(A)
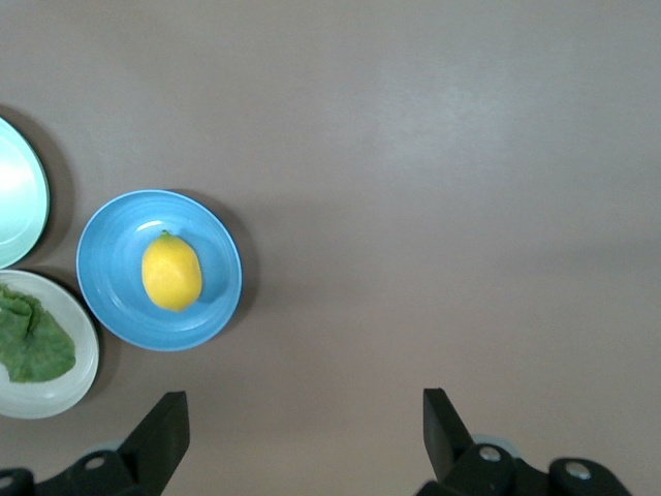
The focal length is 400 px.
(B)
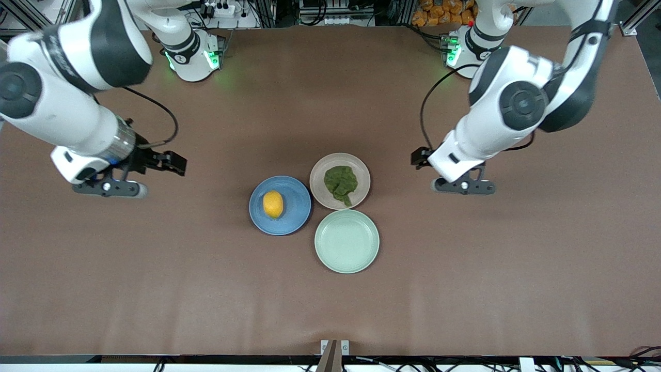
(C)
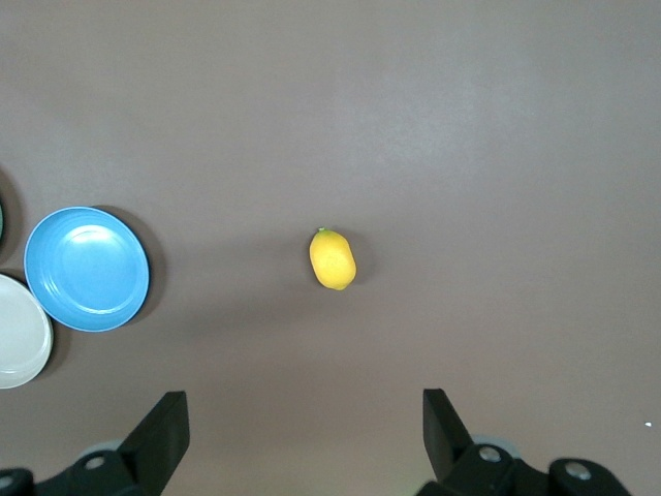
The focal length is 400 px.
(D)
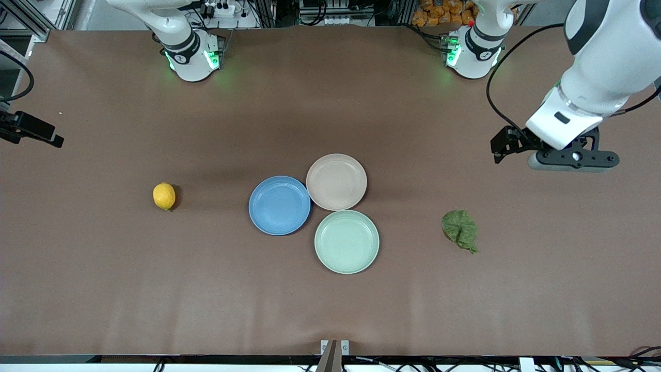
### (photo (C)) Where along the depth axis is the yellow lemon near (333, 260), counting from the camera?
54.3 cm

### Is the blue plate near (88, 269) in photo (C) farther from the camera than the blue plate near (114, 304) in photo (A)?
Yes

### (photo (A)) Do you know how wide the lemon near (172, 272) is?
6.0 cm

